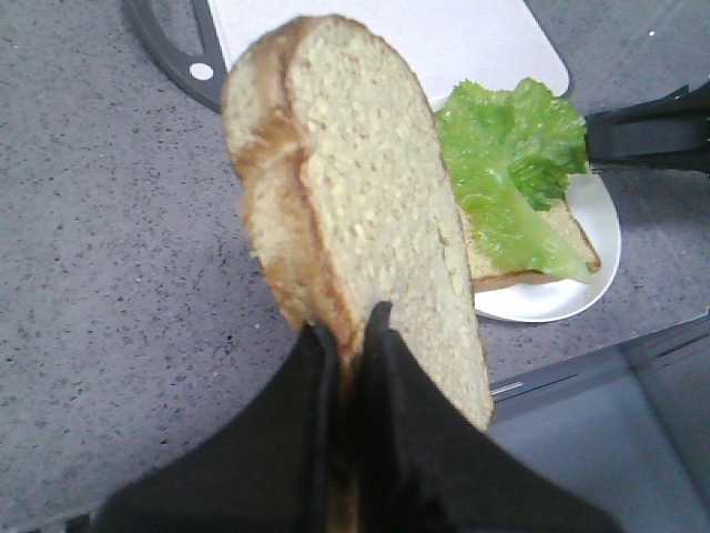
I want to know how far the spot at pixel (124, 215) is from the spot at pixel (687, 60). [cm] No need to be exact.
About 57 centimetres.

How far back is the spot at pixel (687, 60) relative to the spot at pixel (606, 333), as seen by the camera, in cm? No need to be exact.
About 20 centimetres.

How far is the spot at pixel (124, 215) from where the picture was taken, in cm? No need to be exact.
About 32 centimetres.

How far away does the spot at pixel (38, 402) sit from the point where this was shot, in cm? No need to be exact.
About 26 centimetres.

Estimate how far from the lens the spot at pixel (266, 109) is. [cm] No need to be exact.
About 12 centimetres.

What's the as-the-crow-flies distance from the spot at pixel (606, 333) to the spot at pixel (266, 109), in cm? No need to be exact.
About 33 centimetres.

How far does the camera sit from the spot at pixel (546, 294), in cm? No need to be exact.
About 36 centimetres.

